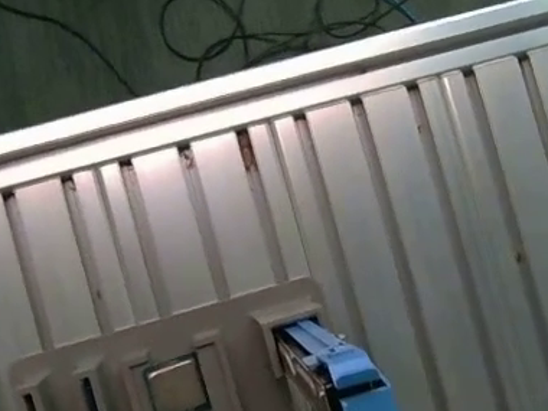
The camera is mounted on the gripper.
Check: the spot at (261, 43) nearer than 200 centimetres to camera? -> yes
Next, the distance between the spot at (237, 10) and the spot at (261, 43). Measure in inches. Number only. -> 3.4
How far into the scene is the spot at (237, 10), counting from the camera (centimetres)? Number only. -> 122.0
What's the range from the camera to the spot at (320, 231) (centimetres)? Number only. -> 38.4
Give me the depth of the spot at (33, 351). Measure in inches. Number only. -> 13.8
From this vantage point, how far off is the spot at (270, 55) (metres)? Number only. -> 1.225
